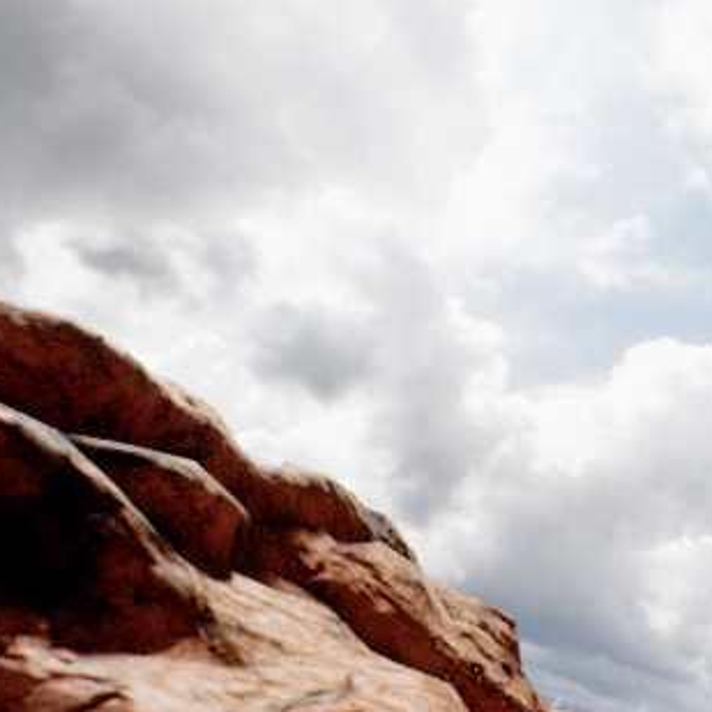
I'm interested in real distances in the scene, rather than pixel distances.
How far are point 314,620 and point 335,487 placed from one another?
33.2 feet

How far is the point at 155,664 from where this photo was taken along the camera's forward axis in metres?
18.0

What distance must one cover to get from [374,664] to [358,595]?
7.54 m

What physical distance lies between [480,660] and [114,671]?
2092 cm

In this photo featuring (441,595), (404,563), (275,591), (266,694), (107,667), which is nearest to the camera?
(107,667)

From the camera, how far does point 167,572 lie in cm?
2073

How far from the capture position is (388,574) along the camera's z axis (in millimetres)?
33248

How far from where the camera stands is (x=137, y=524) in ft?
70.7

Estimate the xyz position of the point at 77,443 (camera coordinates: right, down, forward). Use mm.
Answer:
(-8115, 2880, 23367)

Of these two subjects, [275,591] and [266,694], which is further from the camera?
[275,591]

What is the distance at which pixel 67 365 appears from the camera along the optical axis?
1046 inches

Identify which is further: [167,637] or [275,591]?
[275,591]

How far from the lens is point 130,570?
20064 millimetres

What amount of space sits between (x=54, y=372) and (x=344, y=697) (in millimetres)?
14620

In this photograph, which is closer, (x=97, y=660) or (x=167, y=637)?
(x=97, y=660)

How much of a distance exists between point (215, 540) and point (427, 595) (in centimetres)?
1239

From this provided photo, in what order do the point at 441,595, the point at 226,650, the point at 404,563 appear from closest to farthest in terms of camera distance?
the point at 226,650, the point at 404,563, the point at 441,595

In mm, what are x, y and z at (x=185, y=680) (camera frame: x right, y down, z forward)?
(-4071, 8035, 17803)

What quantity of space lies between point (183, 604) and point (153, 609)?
88 centimetres

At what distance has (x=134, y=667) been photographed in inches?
691

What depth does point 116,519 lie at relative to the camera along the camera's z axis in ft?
68.8

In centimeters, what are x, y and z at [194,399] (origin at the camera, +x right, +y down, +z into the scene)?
(-842, 281, 4187)

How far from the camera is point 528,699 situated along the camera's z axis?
3348 cm
